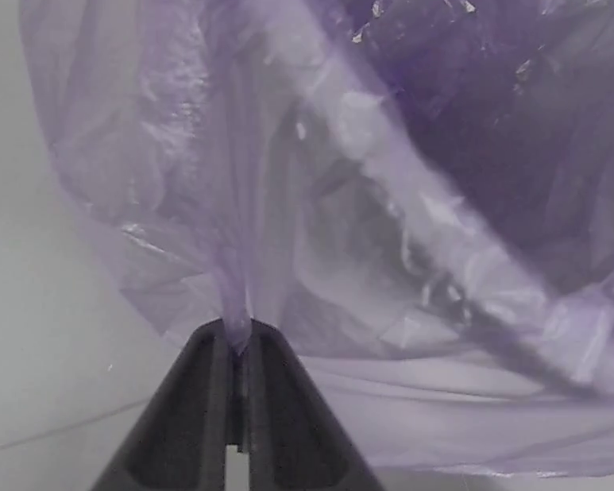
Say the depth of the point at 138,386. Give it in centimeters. Roughly 24.7 centimeters.
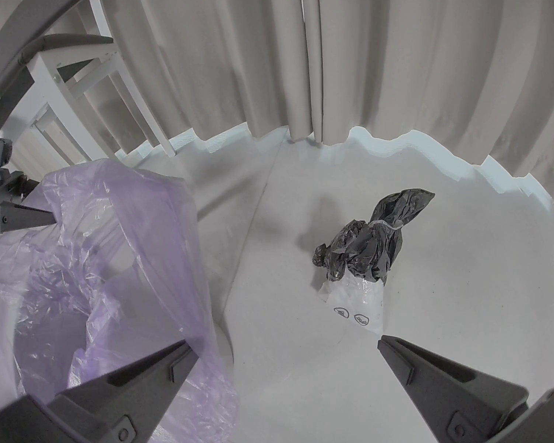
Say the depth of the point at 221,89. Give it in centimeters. Roughly 50.4 centimeters.
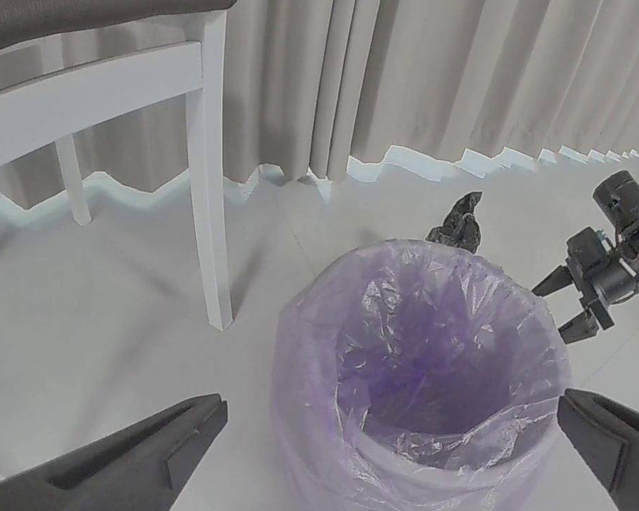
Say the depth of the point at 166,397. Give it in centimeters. Roughly 44.9 centimeters.
